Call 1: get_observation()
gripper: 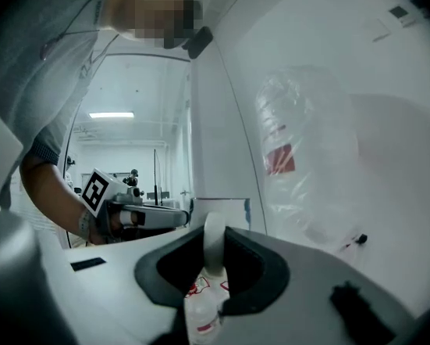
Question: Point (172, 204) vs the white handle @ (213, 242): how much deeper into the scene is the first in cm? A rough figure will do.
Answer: 377 cm

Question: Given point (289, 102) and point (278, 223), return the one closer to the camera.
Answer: Point (289, 102)

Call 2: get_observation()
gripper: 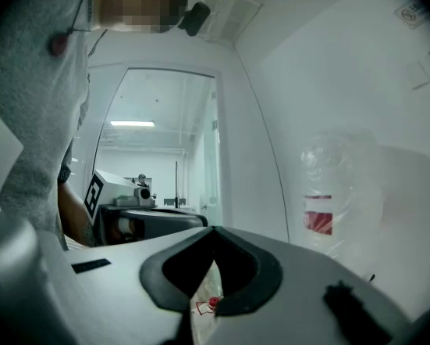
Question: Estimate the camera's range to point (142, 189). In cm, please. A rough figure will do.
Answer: 18 cm

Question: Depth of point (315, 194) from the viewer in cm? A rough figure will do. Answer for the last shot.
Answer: 25 cm

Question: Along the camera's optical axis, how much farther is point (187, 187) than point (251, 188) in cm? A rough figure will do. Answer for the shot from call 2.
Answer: 351 cm

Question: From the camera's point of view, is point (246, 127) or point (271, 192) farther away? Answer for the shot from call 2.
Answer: Point (246, 127)

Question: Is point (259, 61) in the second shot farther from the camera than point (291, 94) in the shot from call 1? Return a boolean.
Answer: True

